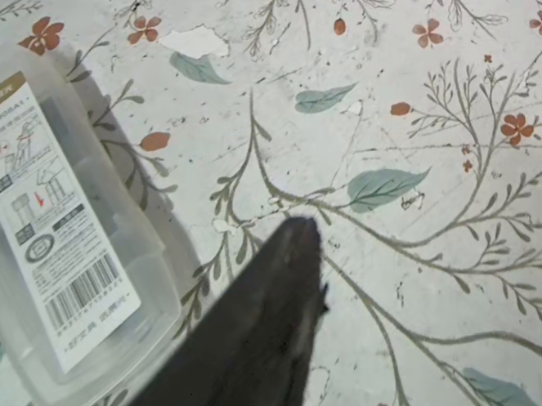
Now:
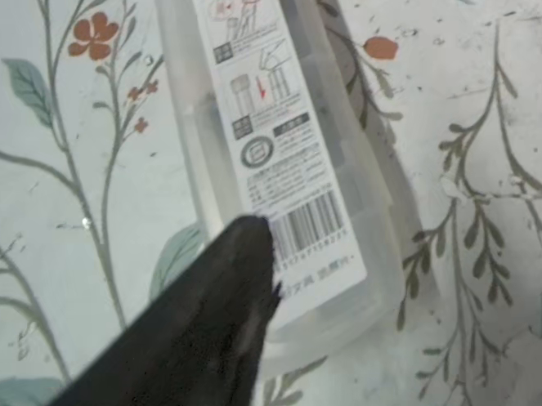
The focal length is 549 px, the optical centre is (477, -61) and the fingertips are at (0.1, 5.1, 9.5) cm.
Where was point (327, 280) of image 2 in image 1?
[108, 319]
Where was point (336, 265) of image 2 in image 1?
[115, 306]
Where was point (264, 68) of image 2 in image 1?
[41, 183]
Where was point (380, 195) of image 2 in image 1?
[154, 245]
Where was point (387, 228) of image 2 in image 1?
[161, 266]
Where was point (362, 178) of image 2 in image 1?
[136, 237]
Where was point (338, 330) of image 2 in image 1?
[126, 355]
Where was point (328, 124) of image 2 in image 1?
[101, 206]
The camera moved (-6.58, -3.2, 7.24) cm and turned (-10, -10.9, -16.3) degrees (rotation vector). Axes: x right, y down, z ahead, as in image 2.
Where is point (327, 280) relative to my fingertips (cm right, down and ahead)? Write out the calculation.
Same point in image 1: (108, 319)
Lens distortion: small
With the camera's turn undone = (108, 319) rotated by (10, 10.9, 16.3) degrees = (203, 81)
Parallax in y = 81 − 280 = -199 px
Pixels from centre = 81 − (-61) = 142 px
Depth = (focal length × move down − pixels from centre × move ahead) / parallax = (549 × (-3.2) − 142 × 7.24) / (-199) = (-1756.8 − 1028.08) / (-199) = -2784.88 / (-199) = 14.0 cm
Right of the camera ≈ -3.8 cm
Down from the camera ≈ 8.1 cm
Offset = (right, down, depth) − fingertips = (-3.8, 8.1, 14.0) − (0.1, 5.1, 9.5) = (-3.9, 3.0, 4.5) cm
Is that point where the fingertips would close? no
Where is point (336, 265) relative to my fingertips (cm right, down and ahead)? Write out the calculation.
Same point in image 1: (115, 306)
Lens distortion: small
With the camera's turn undone = (115, 306) rotated by (10, 10.9, 16.3) degrees = (210, 73)
Parallax in y = 73 − 265 = -192 px
Pixels from centre = 73 − (-61) = 134 px
Depth = (focal length × move down − pixels from centre × move ahead) / parallax = (549 × (-3.2) − 134 × 7.24) / (-192) = (-1756.8 − 970.16) / (-192) = -2726.96 / (-192) = 14.2 cm
Right of the camera ≈ -3.7 cm
Down from the camera ≈ 7.9 cm
Offset = (right, down, depth) − fingertips = (-3.7, 7.9, 14.2) − (0.1, 5.1, 9.5) = (-3.8, 2.8, 4.7) cm
Is that point where the fingertips would close? no
